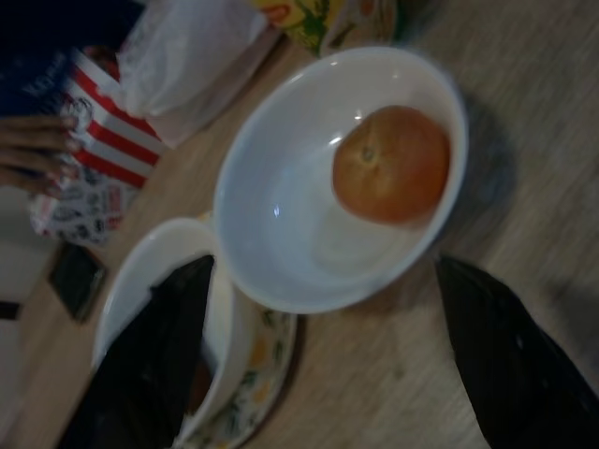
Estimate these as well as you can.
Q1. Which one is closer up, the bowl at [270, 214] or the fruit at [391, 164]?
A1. The fruit

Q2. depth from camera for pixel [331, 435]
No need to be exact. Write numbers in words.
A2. Twenty-one centimetres

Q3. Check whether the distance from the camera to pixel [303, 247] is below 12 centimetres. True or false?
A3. False

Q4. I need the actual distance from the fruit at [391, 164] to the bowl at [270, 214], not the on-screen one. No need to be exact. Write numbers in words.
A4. Ten centimetres

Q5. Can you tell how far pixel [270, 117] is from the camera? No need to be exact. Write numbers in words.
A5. Twenty-five centimetres

